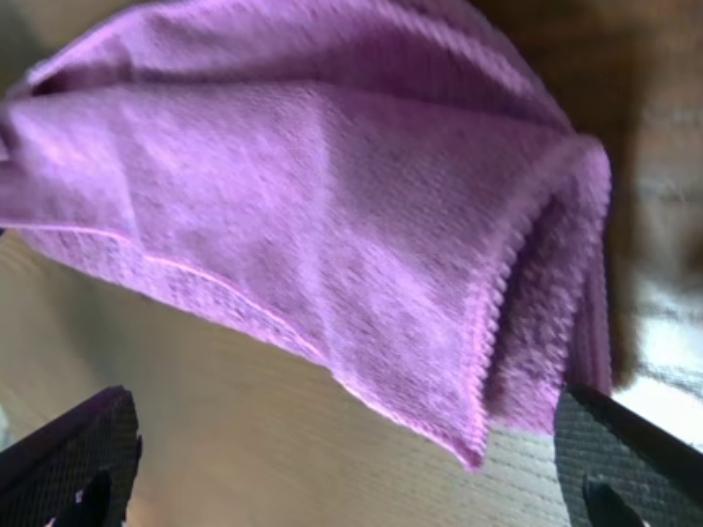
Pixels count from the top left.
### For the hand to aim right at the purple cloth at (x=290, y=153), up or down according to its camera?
up

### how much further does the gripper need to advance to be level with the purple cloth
5.9 centimeters

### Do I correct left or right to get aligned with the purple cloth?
left

